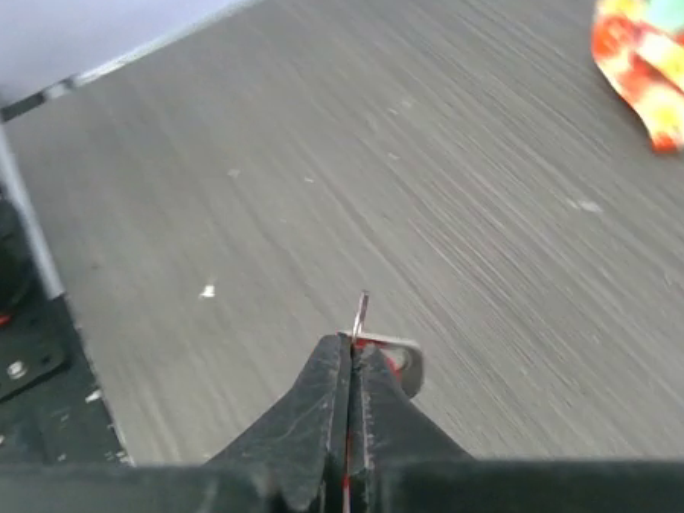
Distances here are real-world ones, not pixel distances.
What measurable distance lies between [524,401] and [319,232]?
0.673 ft

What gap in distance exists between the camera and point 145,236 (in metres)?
0.55

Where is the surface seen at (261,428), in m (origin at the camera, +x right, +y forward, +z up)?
(-0.011, 0.093, -0.025)

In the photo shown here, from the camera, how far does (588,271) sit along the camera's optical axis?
46.0cm

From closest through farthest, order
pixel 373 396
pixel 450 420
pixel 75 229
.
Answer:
1. pixel 373 396
2. pixel 450 420
3. pixel 75 229

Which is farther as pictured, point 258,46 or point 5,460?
point 258,46

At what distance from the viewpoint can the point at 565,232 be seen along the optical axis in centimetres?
48.3

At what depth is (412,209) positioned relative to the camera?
520 millimetres

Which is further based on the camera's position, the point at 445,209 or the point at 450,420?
the point at 445,209

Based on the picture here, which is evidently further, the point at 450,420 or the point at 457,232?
the point at 457,232

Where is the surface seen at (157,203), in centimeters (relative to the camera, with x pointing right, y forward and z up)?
(-15.8, 57.3, 4.5)

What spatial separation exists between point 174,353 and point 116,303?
0.239 feet

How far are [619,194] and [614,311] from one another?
104mm

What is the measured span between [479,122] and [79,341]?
0.37m

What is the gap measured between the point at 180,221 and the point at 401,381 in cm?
23.9

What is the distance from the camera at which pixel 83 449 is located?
448mm

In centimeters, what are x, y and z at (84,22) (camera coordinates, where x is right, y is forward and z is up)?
(-28.5, 74.4, 26.0)

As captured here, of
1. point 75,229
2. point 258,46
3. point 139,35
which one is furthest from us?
point 139,35

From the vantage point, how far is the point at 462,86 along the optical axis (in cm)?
59.2

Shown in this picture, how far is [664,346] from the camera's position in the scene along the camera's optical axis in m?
0.42

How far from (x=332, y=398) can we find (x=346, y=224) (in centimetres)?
42.1

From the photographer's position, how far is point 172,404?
0.46 m

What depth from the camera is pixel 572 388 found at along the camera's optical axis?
41.3cm
